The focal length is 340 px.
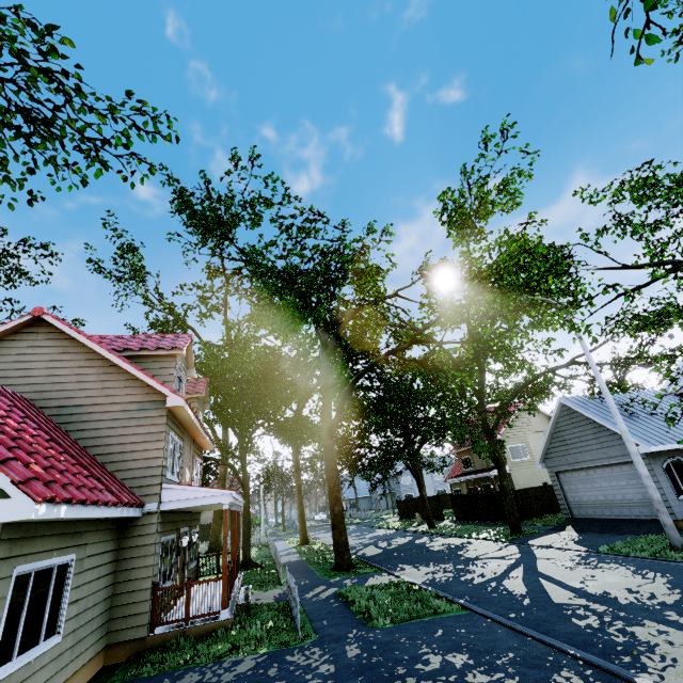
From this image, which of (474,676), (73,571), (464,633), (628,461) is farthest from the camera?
(628,461)

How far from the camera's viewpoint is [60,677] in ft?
20.7

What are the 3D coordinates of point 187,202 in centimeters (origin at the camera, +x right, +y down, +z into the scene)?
(-958, -865, 2122)

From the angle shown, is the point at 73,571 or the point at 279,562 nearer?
the point at 73,571

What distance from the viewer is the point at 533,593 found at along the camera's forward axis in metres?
9.48

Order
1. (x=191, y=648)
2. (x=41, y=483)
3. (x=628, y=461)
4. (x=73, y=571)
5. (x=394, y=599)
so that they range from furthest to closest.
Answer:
(x=628, y=461) → (x=394, y=599) → (x=191, y=648) → (x=73, y=571) → (x=41, y=483)

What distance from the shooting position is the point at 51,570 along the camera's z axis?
20.4 feet

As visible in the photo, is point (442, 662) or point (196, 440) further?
point (196, 440)

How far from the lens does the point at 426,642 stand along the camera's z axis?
7129mm

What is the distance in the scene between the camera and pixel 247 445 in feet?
69.3

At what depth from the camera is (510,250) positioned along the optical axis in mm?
8203

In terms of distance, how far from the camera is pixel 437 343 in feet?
54.8

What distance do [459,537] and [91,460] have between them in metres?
21.3

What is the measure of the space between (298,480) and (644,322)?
90.3 feet

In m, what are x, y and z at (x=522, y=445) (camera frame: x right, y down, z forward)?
(17.00, 9.78, 32.09)

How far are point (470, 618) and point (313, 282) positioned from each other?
490 inches

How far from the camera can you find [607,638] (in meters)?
6.48

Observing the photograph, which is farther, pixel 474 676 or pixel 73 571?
pixel 73 571

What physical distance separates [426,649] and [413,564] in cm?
982

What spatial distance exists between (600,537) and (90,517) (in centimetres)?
1917

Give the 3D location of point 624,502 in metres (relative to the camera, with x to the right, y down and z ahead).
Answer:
(13.57, 7.69, 16.36)

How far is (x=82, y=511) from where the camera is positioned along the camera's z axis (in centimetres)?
627

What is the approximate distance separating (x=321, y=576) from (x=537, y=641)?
10.6m
